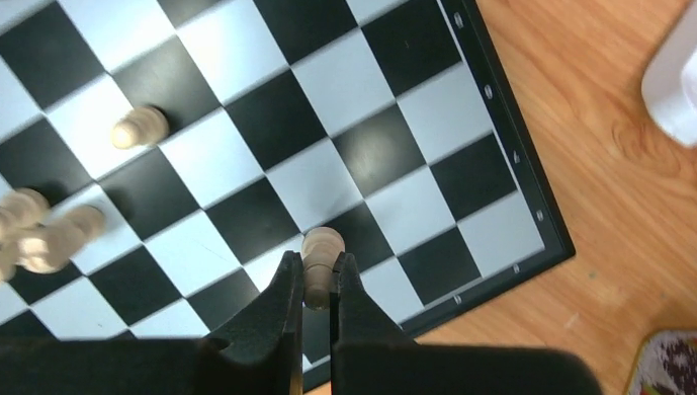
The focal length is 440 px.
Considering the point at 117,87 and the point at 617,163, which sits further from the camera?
the point at 617,163

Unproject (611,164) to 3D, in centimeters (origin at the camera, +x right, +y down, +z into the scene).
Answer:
(13.0, -1.6, 21.7)

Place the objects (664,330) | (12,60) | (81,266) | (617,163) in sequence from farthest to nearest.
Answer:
(664,330) > (617,163) > (81,266) > (12,60)

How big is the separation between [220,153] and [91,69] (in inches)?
2.27

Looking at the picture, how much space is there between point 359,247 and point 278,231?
0.123 ft

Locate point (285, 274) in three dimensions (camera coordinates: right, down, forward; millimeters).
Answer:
(-17, 21, 116)

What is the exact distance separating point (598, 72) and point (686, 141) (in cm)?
4.7

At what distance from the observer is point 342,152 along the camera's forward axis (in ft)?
0.610

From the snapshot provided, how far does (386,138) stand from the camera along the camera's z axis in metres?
0.186

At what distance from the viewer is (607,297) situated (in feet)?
0.783

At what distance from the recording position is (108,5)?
0.531 feet

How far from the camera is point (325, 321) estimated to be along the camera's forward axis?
8.5 centimetres

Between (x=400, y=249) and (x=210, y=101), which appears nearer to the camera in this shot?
(x=210, y=101)

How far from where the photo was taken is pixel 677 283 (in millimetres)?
240

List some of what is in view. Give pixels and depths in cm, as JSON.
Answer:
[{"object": "board", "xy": [321, 87], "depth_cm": 17.8}, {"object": "cream pawn", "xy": [323, 241], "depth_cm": 15.6}]

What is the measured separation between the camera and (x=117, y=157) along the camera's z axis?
178mm

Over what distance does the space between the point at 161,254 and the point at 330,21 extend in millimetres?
123

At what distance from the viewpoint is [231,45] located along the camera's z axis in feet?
0.557
